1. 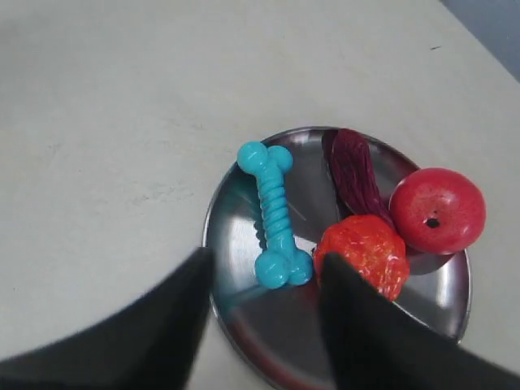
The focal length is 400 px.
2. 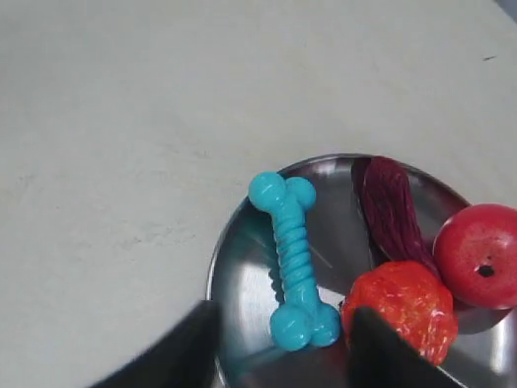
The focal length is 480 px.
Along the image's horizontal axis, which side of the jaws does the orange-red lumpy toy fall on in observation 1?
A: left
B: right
B
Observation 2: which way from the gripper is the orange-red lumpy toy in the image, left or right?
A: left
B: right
B
